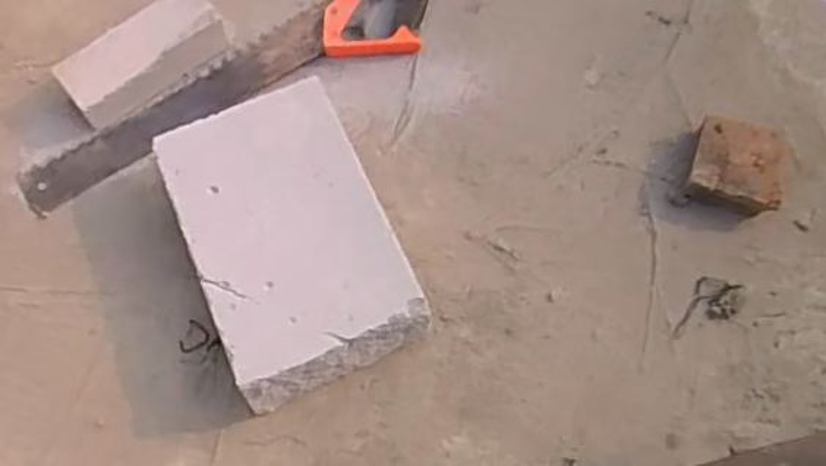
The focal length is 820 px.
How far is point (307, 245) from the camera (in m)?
0.848
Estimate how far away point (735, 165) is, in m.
0.897
